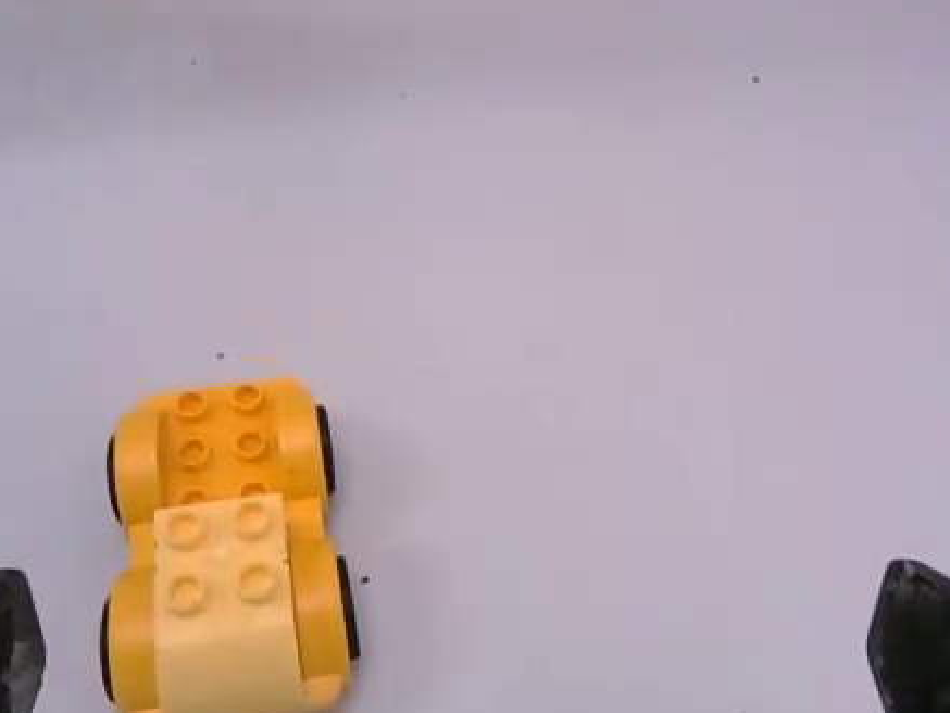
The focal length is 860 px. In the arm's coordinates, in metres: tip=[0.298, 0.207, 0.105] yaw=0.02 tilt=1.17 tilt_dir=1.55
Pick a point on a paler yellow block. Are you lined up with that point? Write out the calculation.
Paler yellow block: pixel (229, 633)
Spot straight below the gripper: below the picture
Error right in the picture ≈ -0.044 m
Error up in the picture ≈ 0.034 m
Picture right, in the arm's axes = (cos(yaw), sin(yaw)) = (cos(0.02), sin(0.02)) = (1.000, 0.020)
Picture up, in the arm's axes = (-sin(yaw), cos(yaw)) = (-0.020, 1.000)
Move = error right × picture right + error up × picture up = -0.044 × (1.000, 0.020) + 0.034 × (-0.020, 1.000) = (-0.045, 0.033) m
Goal = tip + move = (0.298, 0.207) + (-0.045, 0.033) = (0.253, 0.240) m
Distance to move = √((-0.045)² + 0.033²) = 0.056 m
Lined up (within 0.02 m)? 0.056 ≥ 0.02, so no
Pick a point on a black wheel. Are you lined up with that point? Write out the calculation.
Black wheel: pixel (346, 590)
Spot straight below the gripper: below the picture
Error right in the picture ≈ -0.019 m
Error up in the picture ≈ 0.050 m
Picture right, in the arm's axes = (cos(yaw), sin(yaw)) = (cos(0.02), sin(0.02)) = (1.000, 0.020)
Picture up, in the arm's axes = (-sin(yaw), cos(yaw)) = (-0.020, 1.000)
Move = error right × picture right + error up × picture up = -0.019 × (1.000, 0.020) + 0.050 × (-0.020, 1.000) = (-0.020, 0.050) m
Goal = tip + move = (0.298, 0.207) + (-0.020, 0.050) = (0.278, 0.257) m
Distance to move = √((-0.020)² + 0.050²) = 0.054 m
Lined up (within 0.02 m)? 0.054 ≥ 0.02, so no
